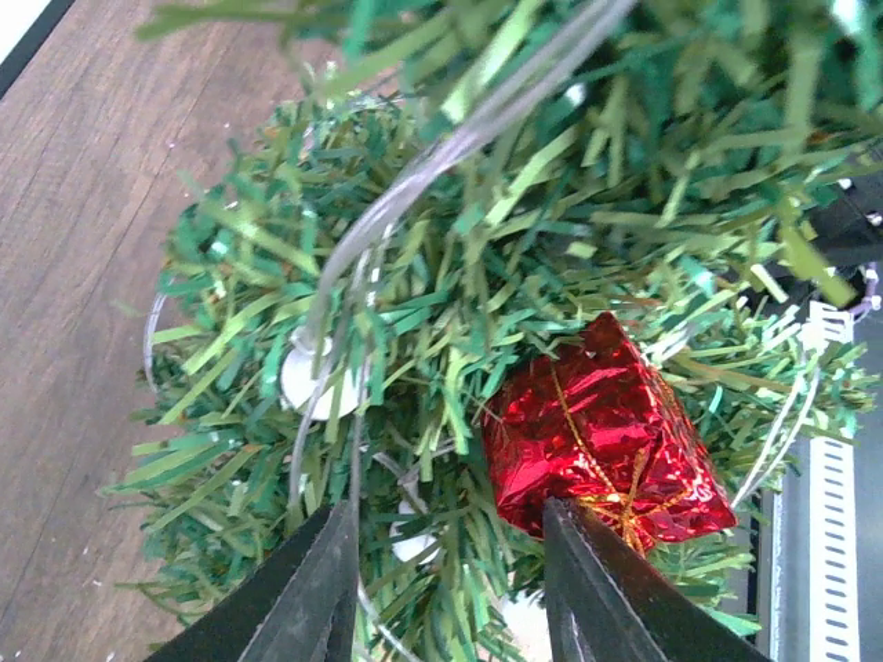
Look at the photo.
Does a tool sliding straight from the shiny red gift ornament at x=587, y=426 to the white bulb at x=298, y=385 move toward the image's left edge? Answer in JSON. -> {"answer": "yes"}
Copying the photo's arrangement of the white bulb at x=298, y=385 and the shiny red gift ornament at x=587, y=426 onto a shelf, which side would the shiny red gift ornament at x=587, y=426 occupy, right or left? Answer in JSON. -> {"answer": "right"}
